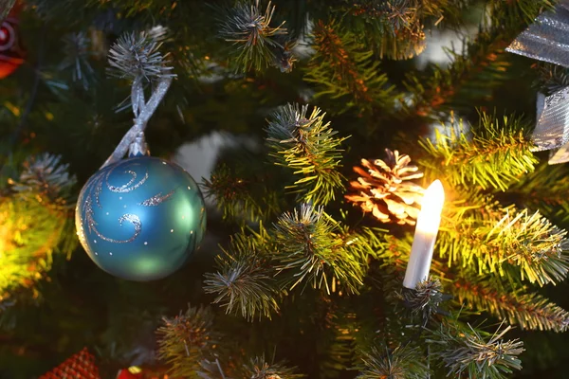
Prompt: What distance is there between the pine cone at [388, 189] and the blue ornament ball at [140, 218]? Reply in plain English.
Response: The real-world distance between the pine cone at [388, 189] and the blue ornament ball at [140, 218] is approximately 0.147 m.

Prompt: If you measured from the camera, would the point at [194, 290] or the point at [137, 206] be closer? Reply in plain English.
Response: Of the point at [194, 290] and the point at [137, 206], nearest the camera position is the point at [137, 206].

Prompt: Give the depth of the point at [163, 254] relative to the camera. Reply in plain English.
Response: The depth of the point at [163, 254] is 0.467 m.

Prompt: Determine whether the white candle at [425, 235] is located at a distance greater than 0.78 m from the camera. (yes/no)
Response: no

Prompt: What's farther from the viewpoint: the blue ornament ball or the point at [86, 138]? Reply in plain English.
Response: Between the blue ornament ball and the point at [86, 138], the greater distance from the camera belongs to the point at [86, 138].

Prompt: What's the z-distance of the silver ribbon hanger at [139, 118] from the camera? Reply in plain English.
Response: The z-distance from the camera to the silver ribbon hanger at [139, 118] is 0.496 m.

